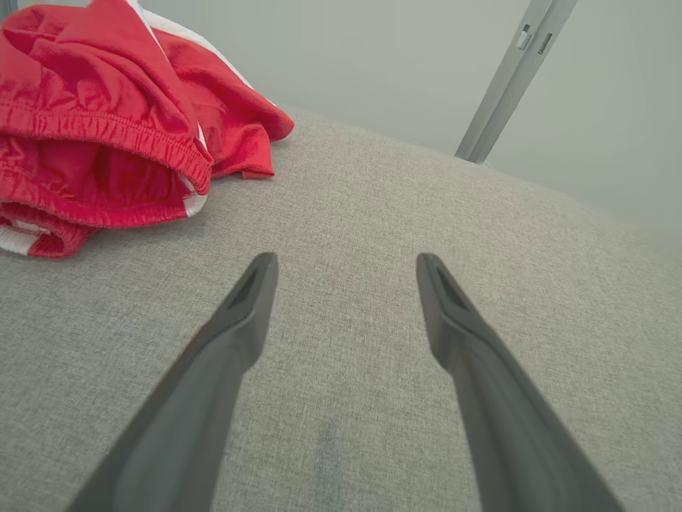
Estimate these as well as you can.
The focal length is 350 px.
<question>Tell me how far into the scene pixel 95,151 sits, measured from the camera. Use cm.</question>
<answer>The camera is 17.8 centimetres from pixel 95,151.</answer>
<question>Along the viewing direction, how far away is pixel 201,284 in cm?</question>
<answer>Maybe 19.9 centimetres.</answer>
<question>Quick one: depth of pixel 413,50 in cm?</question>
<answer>The depth is 61.1 centimetres.</answer>
